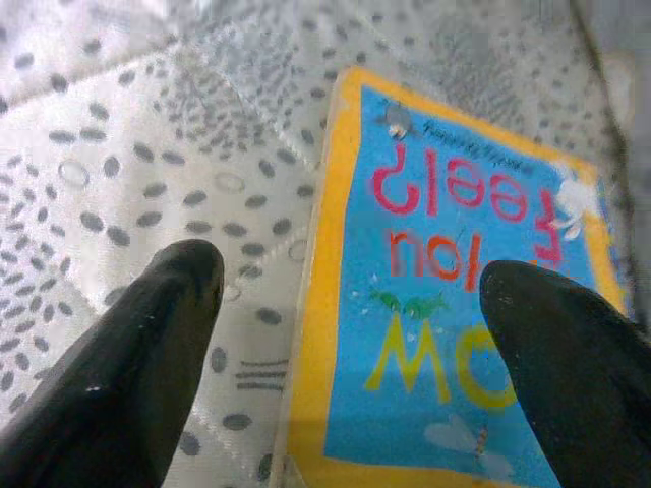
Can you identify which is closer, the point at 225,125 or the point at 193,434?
the point at 193,434

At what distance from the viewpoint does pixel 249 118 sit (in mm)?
174

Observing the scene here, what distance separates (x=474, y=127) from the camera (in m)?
0.215

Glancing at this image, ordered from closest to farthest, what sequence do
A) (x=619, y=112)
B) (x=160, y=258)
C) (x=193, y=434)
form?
(x=160, y=258) < (x=193, y=434) < (x=619, y=112)

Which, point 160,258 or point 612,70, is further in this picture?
point 612,70

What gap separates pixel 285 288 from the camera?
149 mm

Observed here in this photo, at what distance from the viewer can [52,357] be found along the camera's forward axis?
12.0 centimetres

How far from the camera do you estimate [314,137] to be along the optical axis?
0.182 metres

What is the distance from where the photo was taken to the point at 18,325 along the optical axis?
0.121 meters

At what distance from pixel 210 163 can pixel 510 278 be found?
118mm

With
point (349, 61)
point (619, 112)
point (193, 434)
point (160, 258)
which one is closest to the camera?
point (160, 258)

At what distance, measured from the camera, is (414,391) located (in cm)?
14.3

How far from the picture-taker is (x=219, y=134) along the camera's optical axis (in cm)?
16.7

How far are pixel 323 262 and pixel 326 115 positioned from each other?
0.252 ft

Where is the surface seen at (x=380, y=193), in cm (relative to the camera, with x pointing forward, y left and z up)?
(17.5, -2.3, 2.1)

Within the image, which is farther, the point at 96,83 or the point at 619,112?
the point at 619,112

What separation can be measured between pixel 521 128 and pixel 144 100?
0.193m

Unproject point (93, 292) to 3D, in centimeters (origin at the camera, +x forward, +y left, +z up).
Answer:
(13.0, 7.5, -1.6)

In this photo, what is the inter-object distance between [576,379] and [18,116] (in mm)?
183

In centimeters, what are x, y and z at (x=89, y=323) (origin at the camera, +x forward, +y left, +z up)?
(12.6, 7.4, -2.5)

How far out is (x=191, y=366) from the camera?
81 mm

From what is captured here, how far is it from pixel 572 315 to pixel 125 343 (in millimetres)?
73

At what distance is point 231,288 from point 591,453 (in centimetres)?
11.1
